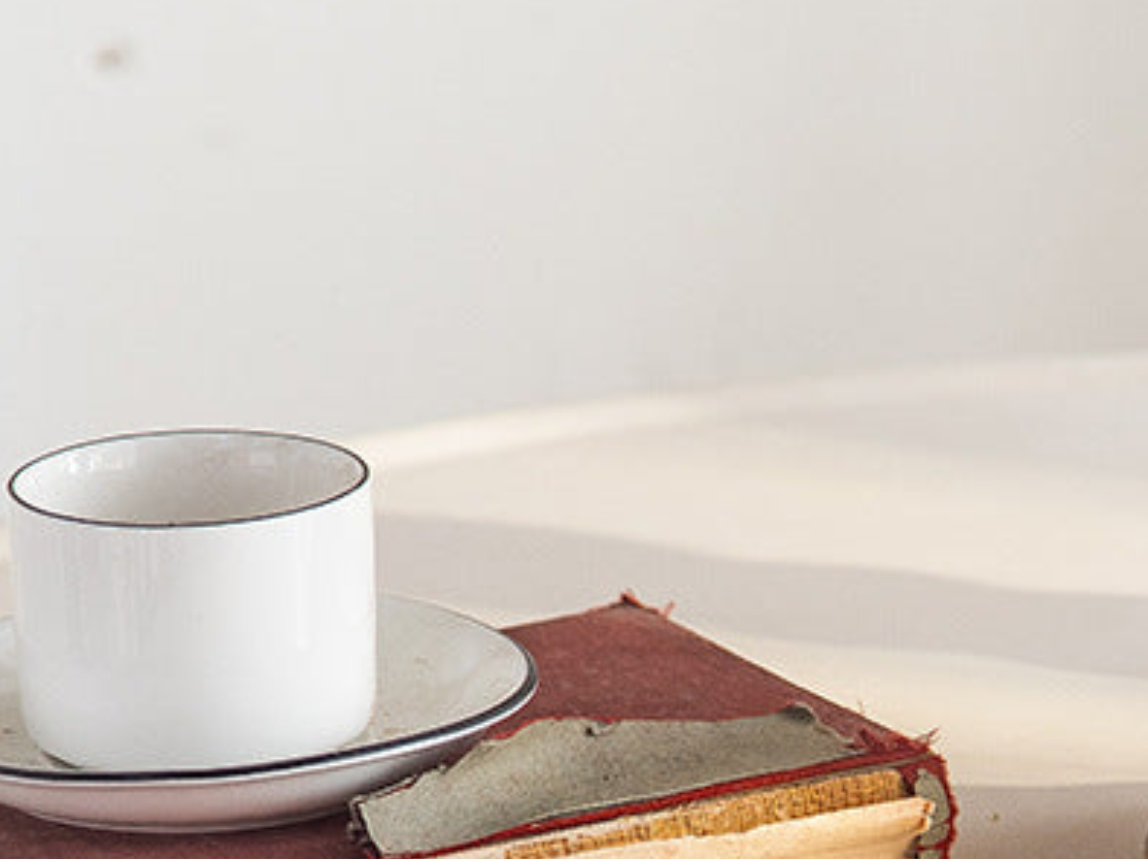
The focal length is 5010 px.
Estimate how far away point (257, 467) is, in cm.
97.6
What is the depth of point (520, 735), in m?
0.953
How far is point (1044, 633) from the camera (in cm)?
113.5
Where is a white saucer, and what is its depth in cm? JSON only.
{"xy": [266, 793], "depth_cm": 92.3}
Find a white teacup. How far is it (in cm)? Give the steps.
Pixel: (193, 598)
Endpoints: (16, 618), (371, 580)
Span in pixels = √((371 − 16)² + (618 − 580)²) = 357 px
Actual span ≈ 6.6 cm
Distance from the camera = focal length × actual span / span in pixels = 5010 × 6.6 / 357 = 92.6 cm
